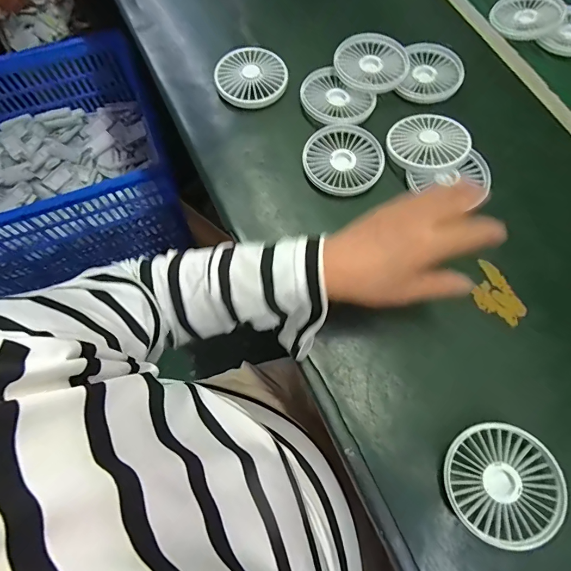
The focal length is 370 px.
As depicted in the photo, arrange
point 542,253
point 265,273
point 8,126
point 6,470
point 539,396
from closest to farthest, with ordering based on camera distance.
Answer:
point 6,470 → point 265,273 → point 539,396 → point 542,253 → point 8,126

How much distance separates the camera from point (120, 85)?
1059 mm

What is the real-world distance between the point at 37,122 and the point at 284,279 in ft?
3.59

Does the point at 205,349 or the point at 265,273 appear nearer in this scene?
the point at 265,273

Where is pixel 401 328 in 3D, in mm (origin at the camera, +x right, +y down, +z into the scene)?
(121, 44, 385)

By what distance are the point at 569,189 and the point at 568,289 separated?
11.9 cm

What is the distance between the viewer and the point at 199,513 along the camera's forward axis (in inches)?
7.53

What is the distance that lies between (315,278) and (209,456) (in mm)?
142

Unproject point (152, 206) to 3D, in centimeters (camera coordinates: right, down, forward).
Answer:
(-33.5, -19.8, 93.3)

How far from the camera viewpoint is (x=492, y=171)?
41.5 centimetres

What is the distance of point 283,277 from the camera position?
0.942 ft

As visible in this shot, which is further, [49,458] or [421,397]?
[421,397]

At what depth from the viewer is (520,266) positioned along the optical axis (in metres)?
0.39

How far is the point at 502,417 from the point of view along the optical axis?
0.32 m

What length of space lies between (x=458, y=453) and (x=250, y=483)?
0.18 meters

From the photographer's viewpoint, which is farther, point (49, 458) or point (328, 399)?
point (328, 399)

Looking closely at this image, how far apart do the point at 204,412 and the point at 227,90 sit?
37.6 centimetres

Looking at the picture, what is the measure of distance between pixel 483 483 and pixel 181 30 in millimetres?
617

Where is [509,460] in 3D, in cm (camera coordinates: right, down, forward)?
(18.5, 14.5, 30.7)

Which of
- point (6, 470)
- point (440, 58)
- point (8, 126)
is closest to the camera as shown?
point (6, 470)

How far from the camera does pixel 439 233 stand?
0.918ft

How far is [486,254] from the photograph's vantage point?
1.294 feet

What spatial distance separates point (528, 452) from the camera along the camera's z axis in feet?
1.01
